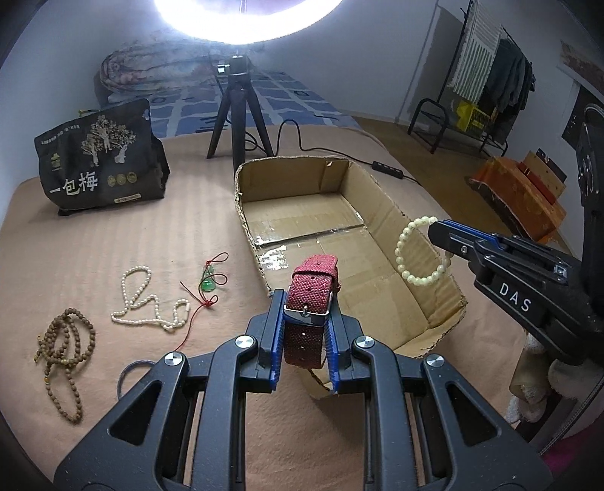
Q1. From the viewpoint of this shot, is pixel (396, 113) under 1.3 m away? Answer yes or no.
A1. no

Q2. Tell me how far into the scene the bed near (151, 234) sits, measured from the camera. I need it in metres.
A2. 0.248 m

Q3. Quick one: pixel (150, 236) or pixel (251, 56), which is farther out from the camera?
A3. pixel (251, 56)

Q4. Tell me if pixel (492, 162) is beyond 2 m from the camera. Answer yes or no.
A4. no

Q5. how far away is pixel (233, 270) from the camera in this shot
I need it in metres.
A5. 0.238 m

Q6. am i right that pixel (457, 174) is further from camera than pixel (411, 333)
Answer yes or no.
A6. yes

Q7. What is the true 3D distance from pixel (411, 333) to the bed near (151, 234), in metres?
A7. 0.326 m

